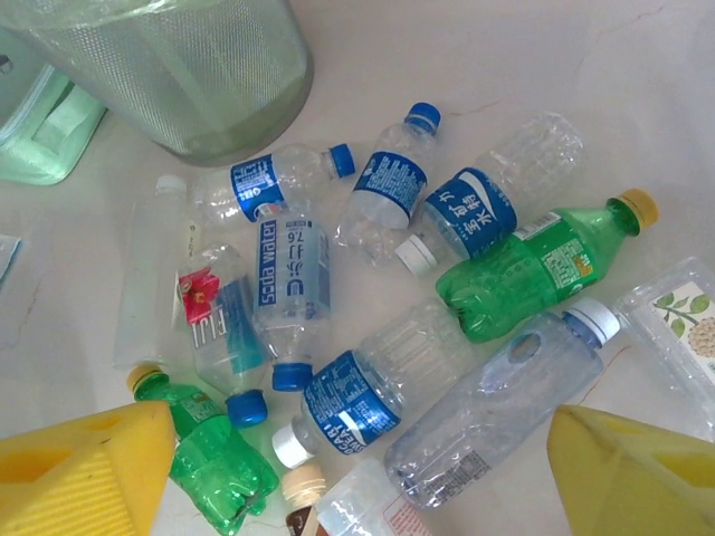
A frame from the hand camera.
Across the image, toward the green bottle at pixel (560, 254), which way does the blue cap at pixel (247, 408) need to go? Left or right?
right
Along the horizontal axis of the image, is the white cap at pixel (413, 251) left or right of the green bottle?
left
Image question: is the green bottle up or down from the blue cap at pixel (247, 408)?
up
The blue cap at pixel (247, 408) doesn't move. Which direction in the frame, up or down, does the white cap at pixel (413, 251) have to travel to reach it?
down
